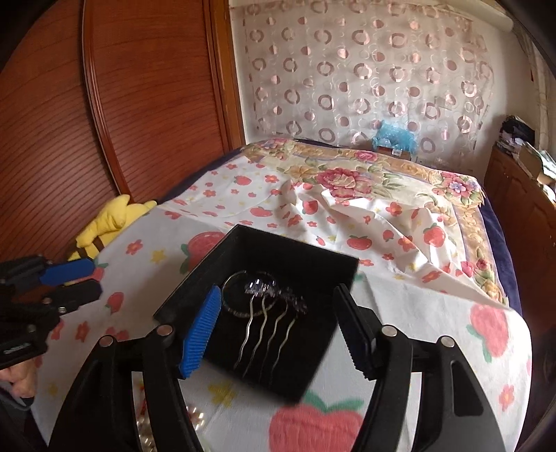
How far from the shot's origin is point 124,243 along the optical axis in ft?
0.98

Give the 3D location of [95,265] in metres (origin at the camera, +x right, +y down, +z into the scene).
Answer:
(-0.310, 0.052, 0.263)

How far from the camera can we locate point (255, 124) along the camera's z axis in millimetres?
1988

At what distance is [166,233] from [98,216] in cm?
35.2

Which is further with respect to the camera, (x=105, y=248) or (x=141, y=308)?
(x=105, y=248)

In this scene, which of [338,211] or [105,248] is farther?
[338,211]

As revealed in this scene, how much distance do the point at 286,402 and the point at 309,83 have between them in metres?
2.00

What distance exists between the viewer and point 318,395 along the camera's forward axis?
135mm

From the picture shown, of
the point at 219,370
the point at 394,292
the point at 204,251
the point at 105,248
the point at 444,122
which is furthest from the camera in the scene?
the point at 444,122

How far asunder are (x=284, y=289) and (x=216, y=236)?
0.14 meters

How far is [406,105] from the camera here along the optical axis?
4.181 feet

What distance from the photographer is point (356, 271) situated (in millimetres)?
157

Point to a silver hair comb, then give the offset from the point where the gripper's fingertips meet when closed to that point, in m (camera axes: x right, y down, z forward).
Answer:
[262,288], offset (-0.014, 0.012, 0.060)

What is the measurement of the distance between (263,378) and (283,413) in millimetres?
35

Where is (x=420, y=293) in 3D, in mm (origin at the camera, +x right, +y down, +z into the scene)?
(157, 65, 189)

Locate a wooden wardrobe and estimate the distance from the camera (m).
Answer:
(139, 104), 0.614 m

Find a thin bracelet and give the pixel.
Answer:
(229, 285)

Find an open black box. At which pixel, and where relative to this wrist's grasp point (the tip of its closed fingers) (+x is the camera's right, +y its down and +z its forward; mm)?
(195, 278), offset (-73, 2, 46)

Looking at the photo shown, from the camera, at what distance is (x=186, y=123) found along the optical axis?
876 mm

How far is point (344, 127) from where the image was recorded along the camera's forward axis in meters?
1.64

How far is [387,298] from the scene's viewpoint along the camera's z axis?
194 millimetres
